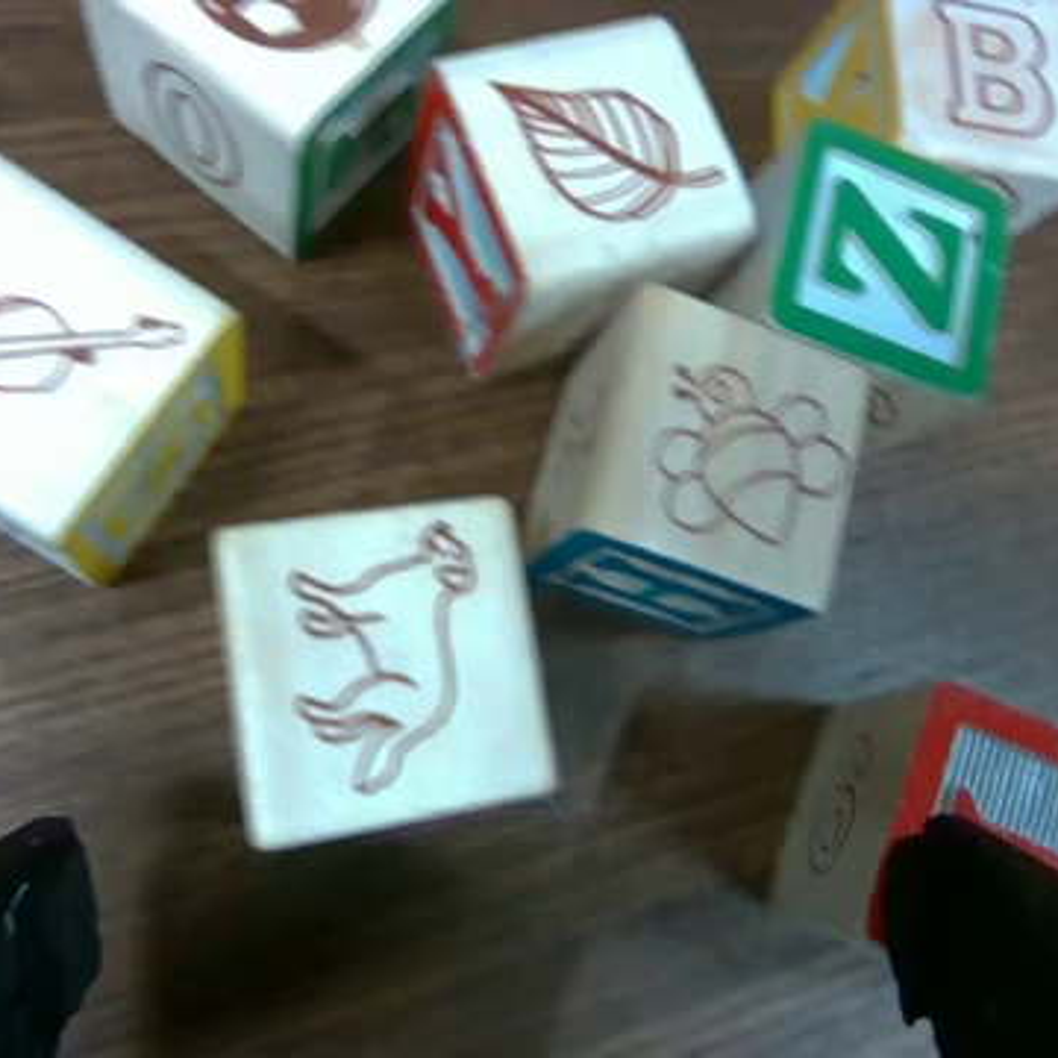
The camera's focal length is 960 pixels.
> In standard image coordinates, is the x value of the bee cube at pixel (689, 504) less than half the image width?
no
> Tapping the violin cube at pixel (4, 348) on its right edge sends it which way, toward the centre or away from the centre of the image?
away from the centre
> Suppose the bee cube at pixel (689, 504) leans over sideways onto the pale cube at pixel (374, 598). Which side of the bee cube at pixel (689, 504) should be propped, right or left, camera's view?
left
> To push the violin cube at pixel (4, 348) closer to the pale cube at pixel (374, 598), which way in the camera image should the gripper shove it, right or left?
right
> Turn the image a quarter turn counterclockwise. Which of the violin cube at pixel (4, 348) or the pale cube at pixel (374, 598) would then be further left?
the violin cube
